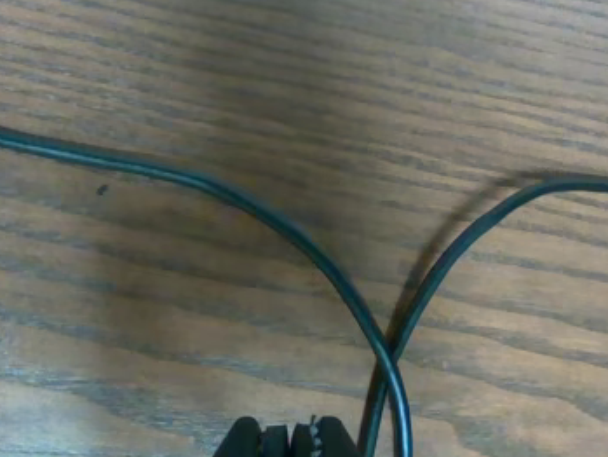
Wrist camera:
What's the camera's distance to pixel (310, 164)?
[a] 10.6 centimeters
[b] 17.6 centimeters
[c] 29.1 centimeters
[b]
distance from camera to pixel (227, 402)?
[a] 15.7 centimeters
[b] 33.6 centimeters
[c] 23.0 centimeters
[a]
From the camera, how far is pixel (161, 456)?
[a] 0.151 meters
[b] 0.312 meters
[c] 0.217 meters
[a]
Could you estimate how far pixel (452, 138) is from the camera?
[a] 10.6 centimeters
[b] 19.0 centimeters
[b]
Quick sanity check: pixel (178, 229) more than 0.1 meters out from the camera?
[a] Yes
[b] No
[a]
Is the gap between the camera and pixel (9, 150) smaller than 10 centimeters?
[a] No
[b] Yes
[a]
